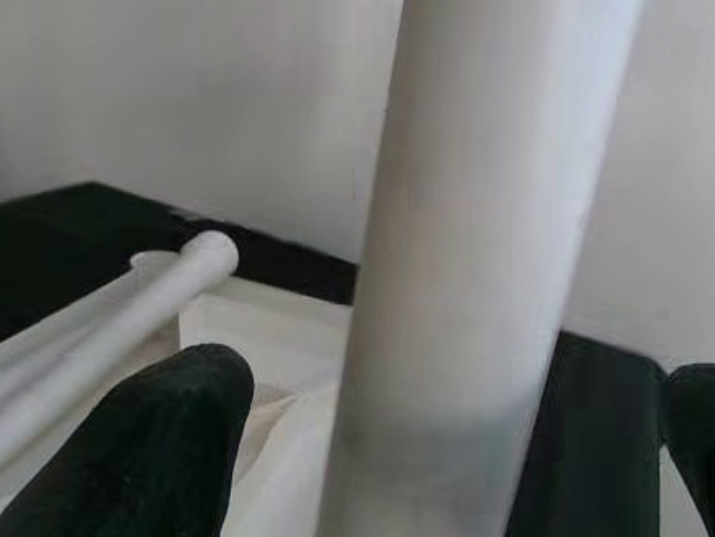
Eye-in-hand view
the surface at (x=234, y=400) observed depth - 3.6 inches
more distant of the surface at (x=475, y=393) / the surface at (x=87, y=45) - the surface at (x=87, y=45)
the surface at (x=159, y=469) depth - 2.8 inches
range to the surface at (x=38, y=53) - 34.6 inches
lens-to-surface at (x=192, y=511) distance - 3.0 inches
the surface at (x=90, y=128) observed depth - 35.0 inches
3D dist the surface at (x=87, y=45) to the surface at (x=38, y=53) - 2.9 inches
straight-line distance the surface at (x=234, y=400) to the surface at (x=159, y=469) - 0.9 inches
